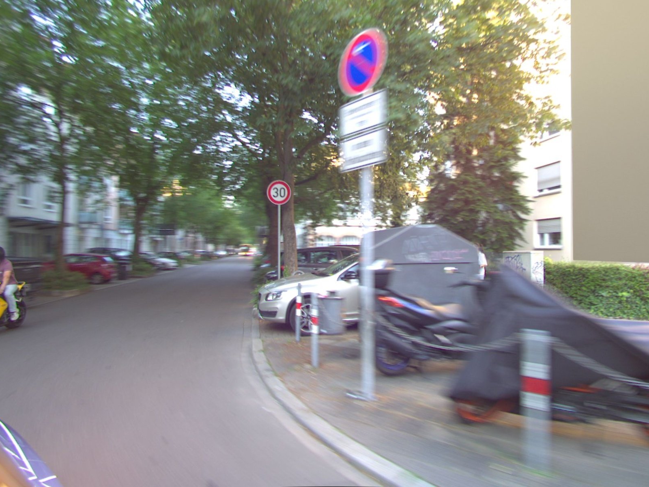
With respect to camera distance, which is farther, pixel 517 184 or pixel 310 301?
pixel 517 184

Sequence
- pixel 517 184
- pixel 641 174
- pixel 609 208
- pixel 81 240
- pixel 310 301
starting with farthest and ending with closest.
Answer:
pixel 81 240 → pixel 517 184 → pixel 609 208 → pixel 641 174 → pixel 310 301

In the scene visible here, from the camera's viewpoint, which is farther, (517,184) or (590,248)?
(517,184)

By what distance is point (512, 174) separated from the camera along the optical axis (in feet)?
62.2

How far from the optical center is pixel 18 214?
932 inches

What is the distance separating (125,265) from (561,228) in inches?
929

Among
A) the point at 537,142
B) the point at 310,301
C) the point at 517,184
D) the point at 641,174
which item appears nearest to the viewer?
the point at 310,301

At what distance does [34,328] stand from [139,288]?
10.5 metres

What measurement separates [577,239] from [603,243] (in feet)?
4.19

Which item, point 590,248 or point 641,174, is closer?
point 641,174

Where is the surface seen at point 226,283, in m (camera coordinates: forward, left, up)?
(21.82, 5.21, -2.06)

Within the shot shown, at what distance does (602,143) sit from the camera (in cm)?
1749

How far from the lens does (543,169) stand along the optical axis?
69.7 feet

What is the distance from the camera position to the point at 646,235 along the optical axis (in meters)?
15.5

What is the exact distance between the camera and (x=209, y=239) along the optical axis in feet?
235

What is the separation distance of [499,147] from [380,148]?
575 cm

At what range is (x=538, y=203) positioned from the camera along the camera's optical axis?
21.5m

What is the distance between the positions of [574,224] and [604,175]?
2.49 meters

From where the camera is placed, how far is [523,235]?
20.0 metres

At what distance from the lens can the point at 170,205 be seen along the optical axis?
39507 millimetres

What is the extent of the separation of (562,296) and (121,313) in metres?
10.8

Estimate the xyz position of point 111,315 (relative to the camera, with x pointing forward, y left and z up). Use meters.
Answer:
(10.62, 5.48, -1.80)

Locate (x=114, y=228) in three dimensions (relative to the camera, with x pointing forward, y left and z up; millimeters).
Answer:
(39646, 20175, 1401)
